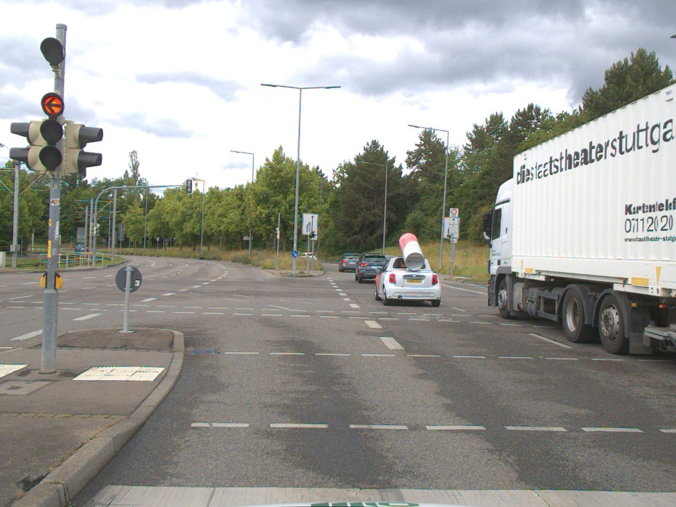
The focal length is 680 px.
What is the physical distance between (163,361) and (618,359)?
6.56m

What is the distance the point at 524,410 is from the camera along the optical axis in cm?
682

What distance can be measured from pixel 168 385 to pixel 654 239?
6.76 meters

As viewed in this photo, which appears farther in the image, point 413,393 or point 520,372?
point 520,372

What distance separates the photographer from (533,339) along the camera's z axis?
12.5 m

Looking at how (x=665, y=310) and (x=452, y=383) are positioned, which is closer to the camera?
(x=452, y=383)

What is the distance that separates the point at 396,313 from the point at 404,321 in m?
2.21

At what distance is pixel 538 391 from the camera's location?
7622 mm

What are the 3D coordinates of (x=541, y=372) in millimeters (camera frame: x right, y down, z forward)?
(2663, 1479, 8950)

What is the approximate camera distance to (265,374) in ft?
27.7

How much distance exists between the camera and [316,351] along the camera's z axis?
10291 mm

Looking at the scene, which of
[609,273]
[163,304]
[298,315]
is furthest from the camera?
[163,304]

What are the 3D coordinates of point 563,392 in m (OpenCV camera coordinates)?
(2.50, 1.47, 7.60)

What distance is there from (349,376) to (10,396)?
12.5ft

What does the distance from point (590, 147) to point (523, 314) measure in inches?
201

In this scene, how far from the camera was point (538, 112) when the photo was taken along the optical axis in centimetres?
7026

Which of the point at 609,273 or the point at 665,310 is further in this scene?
the point at 609,273

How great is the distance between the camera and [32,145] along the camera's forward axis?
7.77 m

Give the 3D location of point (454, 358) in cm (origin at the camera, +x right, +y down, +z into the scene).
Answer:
(168, 143, 984)

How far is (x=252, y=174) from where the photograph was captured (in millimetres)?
72107

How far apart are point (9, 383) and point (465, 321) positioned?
10496 millimetres

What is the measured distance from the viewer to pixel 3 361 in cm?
868

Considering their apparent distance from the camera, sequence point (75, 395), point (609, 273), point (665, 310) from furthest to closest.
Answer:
point (609, 273)
point (665, 310)
point (75, 395)
